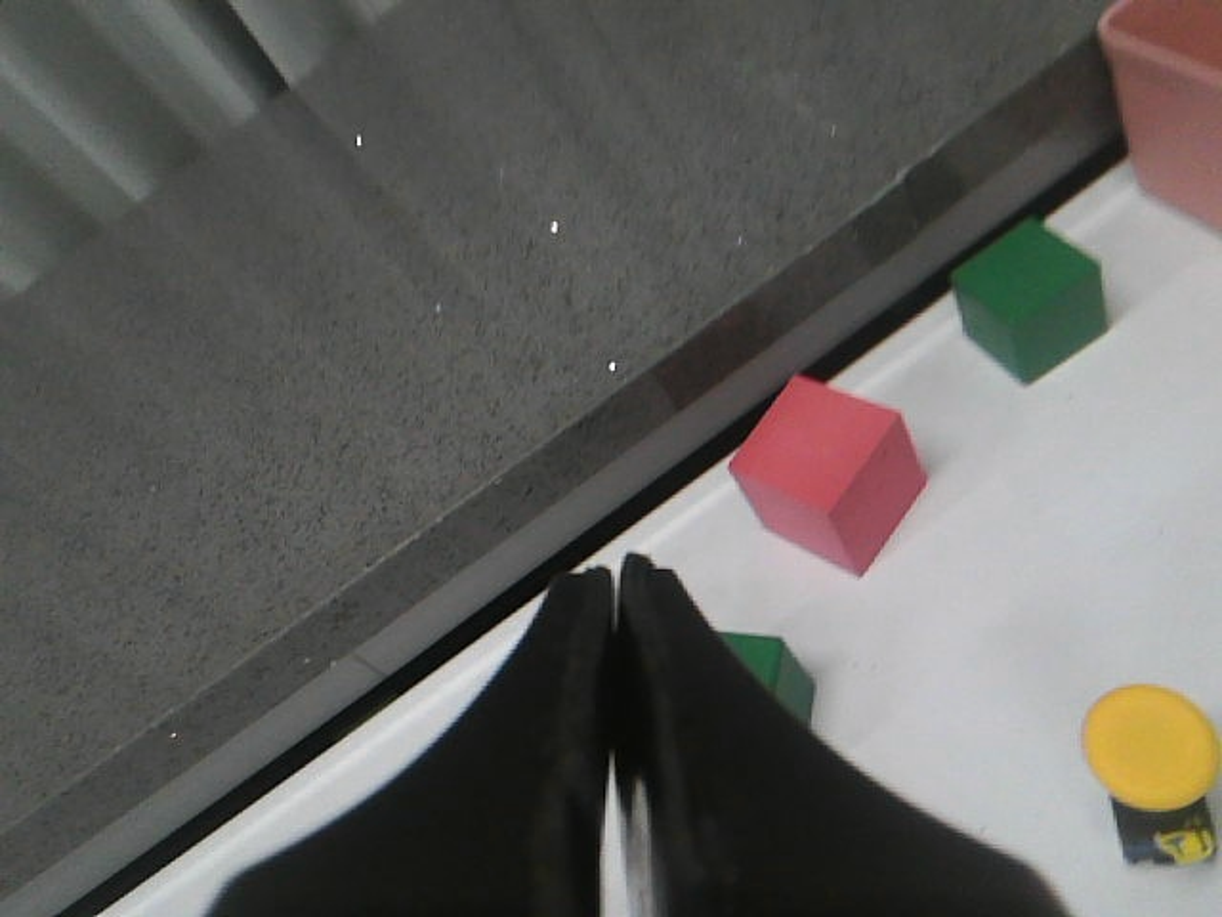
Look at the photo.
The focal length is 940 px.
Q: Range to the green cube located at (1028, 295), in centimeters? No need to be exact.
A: Roughly 44 centimeters.
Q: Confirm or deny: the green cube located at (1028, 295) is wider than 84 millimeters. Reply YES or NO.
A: NO
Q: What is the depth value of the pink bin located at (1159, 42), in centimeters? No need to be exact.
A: That's 45 centimeters.
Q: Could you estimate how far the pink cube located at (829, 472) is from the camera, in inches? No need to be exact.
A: It's about 17 inches away.
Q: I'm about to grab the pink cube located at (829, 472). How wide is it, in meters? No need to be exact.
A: Around 0.08 meters across.
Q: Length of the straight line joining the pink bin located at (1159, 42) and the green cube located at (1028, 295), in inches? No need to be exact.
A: Roughly 5 inches.
